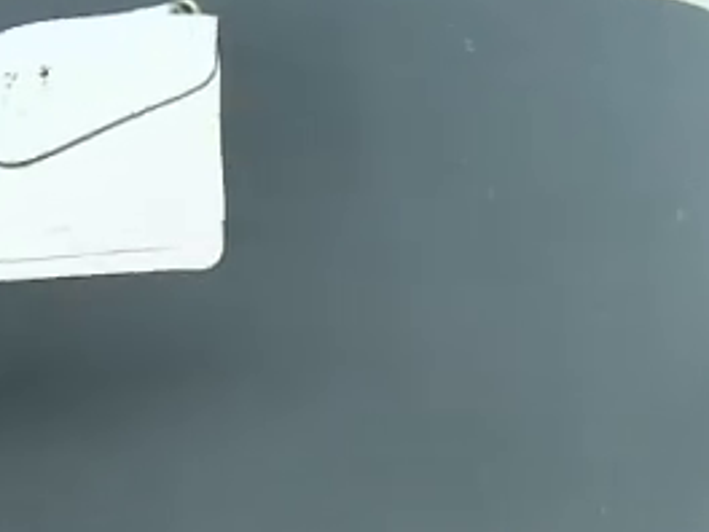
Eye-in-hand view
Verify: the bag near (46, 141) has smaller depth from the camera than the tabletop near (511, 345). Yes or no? Yes
